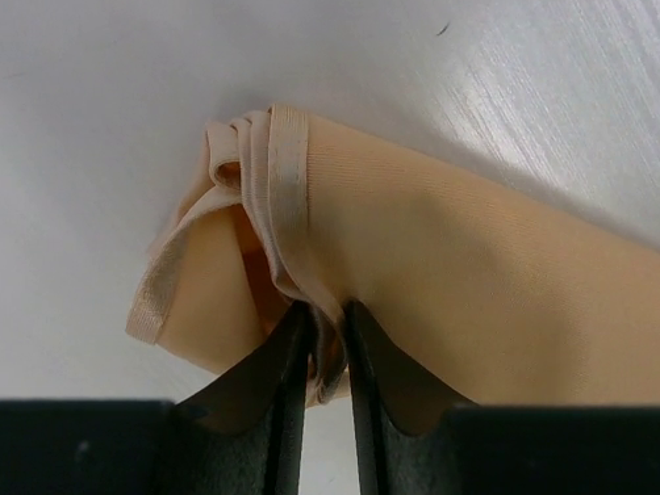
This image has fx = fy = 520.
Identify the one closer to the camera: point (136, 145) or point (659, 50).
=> point (659, 50)
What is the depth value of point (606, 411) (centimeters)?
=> 3.5 centimeters
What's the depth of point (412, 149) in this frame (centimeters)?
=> 13.6 centimeters
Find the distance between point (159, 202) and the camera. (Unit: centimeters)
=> 15.0 centimeters
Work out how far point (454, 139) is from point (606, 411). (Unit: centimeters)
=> 10.8 centimeters
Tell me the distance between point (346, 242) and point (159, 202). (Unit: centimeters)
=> 5.6 centimeters
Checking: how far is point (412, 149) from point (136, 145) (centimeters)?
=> 7.6 centimeters
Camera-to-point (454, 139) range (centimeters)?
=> 13.4 centimeters
